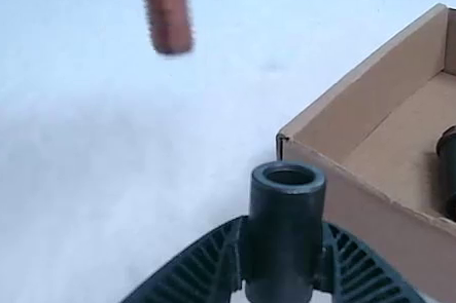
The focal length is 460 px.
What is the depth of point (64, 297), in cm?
18.5
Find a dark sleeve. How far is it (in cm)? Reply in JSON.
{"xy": [285, 220], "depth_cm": 11.4}
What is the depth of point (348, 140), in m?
0.237
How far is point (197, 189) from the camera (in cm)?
23.2
